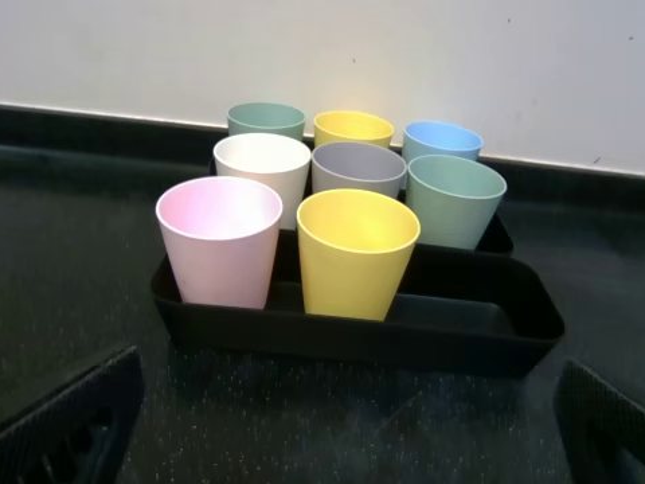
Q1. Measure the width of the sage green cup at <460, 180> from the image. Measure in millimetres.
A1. about 65 millimetres

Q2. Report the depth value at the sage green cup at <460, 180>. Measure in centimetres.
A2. about 36.0 centimetres

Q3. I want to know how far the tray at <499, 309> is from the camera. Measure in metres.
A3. about 0.339 metres

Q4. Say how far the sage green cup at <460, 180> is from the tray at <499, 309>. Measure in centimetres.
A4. about 10.8 centimetres

